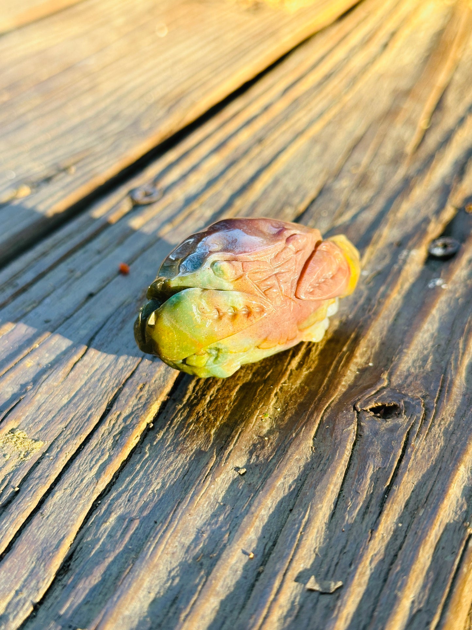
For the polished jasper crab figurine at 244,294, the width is 3.3 cm.
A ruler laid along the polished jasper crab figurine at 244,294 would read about 5.6 cm.
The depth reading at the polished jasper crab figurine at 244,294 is 19.9 cm.
